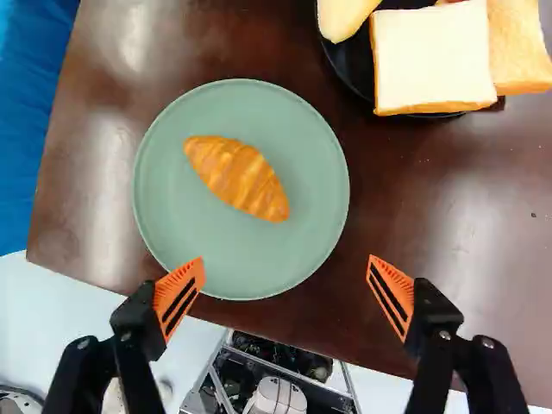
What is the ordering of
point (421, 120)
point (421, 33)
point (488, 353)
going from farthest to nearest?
point (421, 120), point (421, 33), point (488, 353)

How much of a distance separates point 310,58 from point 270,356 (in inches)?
42.26

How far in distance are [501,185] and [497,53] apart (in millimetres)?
145

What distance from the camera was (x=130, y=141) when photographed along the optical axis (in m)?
0.265

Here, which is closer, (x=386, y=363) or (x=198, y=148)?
(x=198, y=148)

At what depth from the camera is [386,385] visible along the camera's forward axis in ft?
3.244

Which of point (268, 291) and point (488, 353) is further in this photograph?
point (268, 291)

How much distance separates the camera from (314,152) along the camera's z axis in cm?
23.8

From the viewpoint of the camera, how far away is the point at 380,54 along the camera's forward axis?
21.2cm

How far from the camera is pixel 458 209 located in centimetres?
24.6

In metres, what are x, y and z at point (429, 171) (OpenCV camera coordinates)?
(0.175, -0.053, 0.246)

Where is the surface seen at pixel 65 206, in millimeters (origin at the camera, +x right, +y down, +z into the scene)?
(-300, -12, 276)

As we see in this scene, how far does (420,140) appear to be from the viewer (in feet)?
0.804

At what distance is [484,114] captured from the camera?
0.239 m

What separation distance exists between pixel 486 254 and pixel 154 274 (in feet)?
1.384

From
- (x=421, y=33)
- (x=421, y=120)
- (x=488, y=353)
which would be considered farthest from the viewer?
(x=421, y=120)

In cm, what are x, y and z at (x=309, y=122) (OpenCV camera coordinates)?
(2.9, -10.5, 23.4)

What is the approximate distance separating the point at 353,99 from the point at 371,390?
4.265 ft

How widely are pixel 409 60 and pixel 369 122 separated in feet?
0.216

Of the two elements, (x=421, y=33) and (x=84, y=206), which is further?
(x=84, y=206)

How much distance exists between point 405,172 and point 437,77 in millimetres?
99

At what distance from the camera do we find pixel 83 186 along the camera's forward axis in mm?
273

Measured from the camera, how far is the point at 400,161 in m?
0.248
